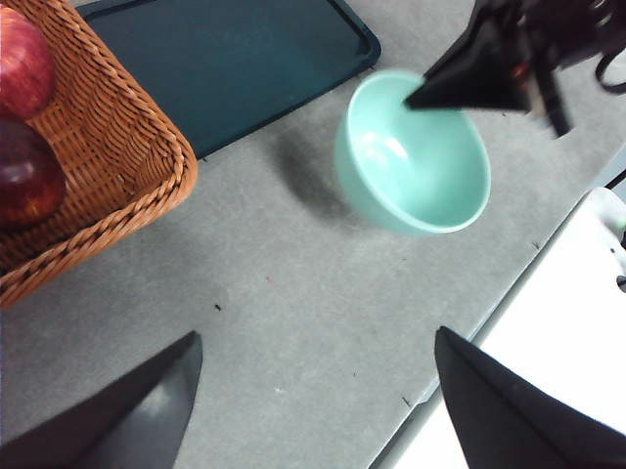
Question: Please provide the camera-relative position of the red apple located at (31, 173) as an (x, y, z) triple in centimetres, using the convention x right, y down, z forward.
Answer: (-16.2, -3.5, 25.1)

